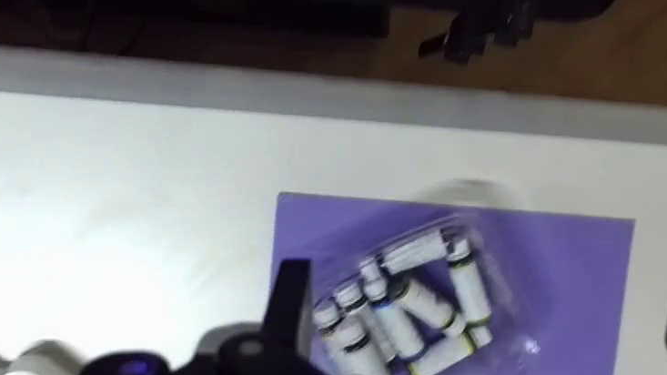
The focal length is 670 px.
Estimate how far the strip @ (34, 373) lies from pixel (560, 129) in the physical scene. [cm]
48.2 cm
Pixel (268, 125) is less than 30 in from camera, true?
yes
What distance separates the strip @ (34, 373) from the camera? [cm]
51.2 cm
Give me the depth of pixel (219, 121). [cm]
54.8 cm
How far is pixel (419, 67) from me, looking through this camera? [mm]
1457 mm
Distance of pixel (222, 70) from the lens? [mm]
573 mm
